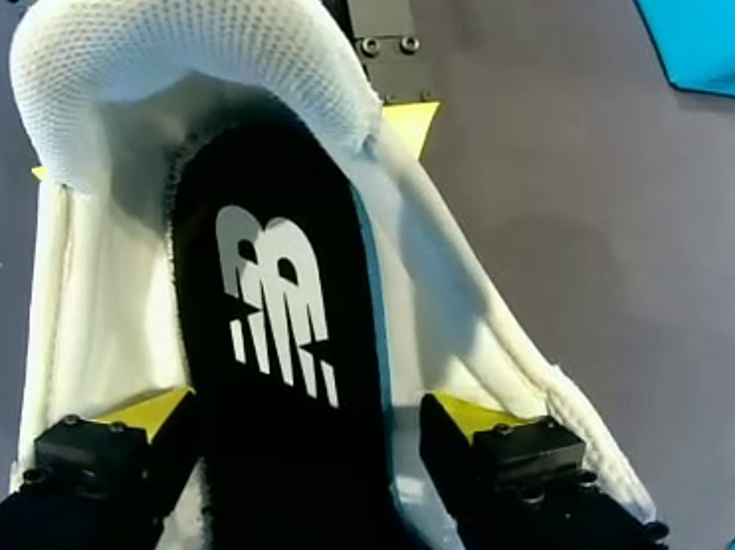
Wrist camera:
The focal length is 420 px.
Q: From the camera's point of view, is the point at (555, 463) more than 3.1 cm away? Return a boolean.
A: true
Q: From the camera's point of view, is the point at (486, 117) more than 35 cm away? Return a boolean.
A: false
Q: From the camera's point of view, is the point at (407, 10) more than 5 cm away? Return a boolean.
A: true
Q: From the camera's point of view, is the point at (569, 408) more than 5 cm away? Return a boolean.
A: true
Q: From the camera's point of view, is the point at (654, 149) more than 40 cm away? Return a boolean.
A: false
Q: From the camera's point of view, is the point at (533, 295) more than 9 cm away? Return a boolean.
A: true
